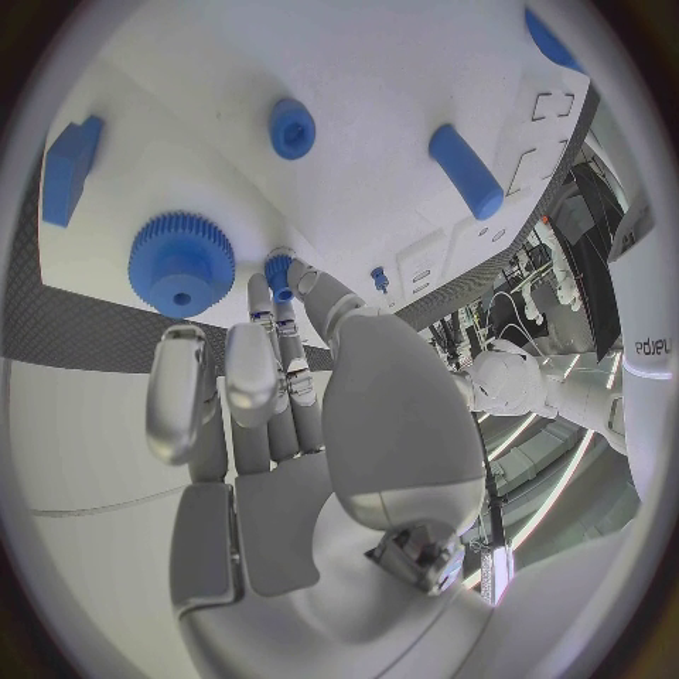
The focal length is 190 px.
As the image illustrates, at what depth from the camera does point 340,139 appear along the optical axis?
6.7 cm

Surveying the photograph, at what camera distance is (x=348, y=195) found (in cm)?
9.9

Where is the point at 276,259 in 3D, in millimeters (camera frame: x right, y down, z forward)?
(-37, -42, 117)

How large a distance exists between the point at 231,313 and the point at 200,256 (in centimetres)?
8.0

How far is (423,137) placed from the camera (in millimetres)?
69

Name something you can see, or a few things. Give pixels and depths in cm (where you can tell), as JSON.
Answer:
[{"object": "blue cylinder", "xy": [466, 170], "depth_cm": 5.7}, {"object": "short blue peg", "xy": [292, 126]}, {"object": "blue gear", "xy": [180, 263], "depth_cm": 7.1}]

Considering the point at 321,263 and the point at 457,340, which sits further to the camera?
the point at 457,340

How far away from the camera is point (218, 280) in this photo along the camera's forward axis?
0.327ft

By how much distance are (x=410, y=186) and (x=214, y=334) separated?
0.201 meters

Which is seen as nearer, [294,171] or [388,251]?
[294,171]

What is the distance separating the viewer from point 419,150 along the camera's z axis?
0.076 metres

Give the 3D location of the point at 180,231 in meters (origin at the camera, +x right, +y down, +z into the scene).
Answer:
(-0.069, -0.040, 0.065)

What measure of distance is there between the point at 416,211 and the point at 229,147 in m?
0.129

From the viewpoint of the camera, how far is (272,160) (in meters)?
0.067

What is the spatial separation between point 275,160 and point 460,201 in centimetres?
15.0

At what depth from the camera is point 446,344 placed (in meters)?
0.771

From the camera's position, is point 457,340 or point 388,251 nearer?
point 388,251

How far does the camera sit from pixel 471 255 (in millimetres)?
222
